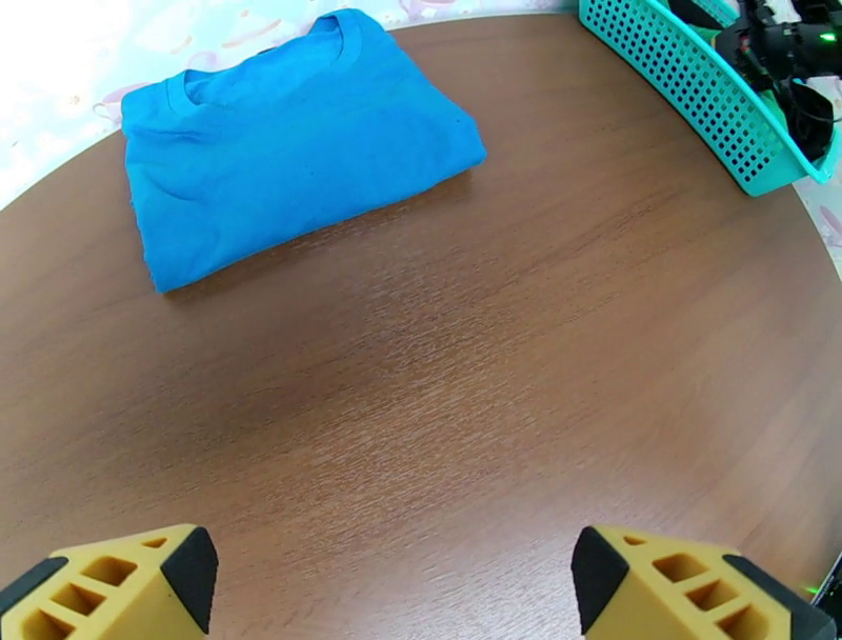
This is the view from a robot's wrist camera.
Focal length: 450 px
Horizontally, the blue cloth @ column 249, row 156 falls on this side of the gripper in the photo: left
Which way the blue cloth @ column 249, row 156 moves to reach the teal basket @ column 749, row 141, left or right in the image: right.
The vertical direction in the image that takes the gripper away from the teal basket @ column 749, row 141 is down.
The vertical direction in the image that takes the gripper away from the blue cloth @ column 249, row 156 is down.
